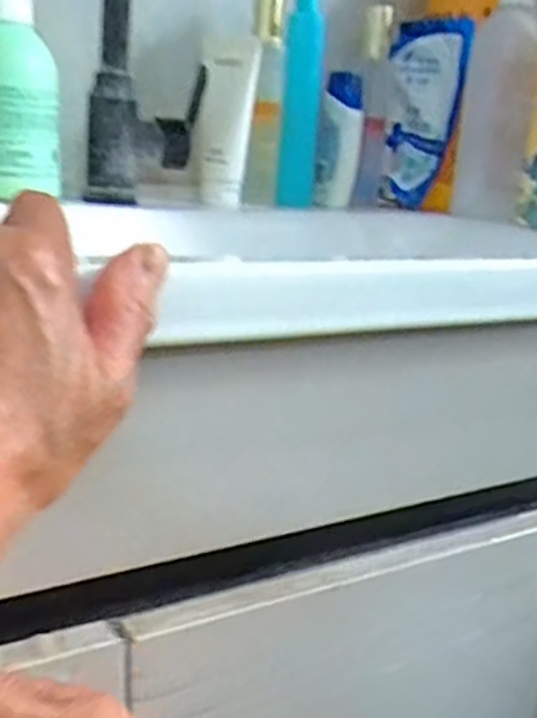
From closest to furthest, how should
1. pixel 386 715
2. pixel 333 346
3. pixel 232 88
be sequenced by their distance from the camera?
pixel 333 346 → pixel 386 715 → pixel 232 88

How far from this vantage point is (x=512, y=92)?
30.99 inches

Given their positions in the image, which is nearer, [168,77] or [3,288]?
[3,288]

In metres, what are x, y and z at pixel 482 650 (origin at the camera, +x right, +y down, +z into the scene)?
(0.136, 0.186, 0.482)

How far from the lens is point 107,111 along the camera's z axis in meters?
0.678

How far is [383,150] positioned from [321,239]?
0.159 meters

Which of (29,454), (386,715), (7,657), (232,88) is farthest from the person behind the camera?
(232,88)

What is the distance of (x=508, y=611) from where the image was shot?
48.0 centimetres

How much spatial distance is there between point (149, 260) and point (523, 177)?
53.6cm

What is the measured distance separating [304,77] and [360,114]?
0.236ft

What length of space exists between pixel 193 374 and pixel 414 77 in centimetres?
63.9

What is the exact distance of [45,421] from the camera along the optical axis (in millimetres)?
228

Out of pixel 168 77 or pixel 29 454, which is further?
pixel 168 77

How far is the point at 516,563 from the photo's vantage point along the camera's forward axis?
46.7 centimetres

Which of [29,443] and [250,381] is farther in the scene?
[250,381]

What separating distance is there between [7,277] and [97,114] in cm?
48.9

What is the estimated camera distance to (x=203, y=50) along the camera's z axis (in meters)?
0.757

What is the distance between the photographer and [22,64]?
0.618 meters

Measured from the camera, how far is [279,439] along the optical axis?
363mm

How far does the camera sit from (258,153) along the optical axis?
0.792 metres

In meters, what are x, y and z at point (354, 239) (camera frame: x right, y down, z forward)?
(0.081, -0.110, 0.766)

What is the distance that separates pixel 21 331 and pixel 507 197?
0.615 metres

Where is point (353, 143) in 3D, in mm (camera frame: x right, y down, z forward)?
(86, -215, 840)
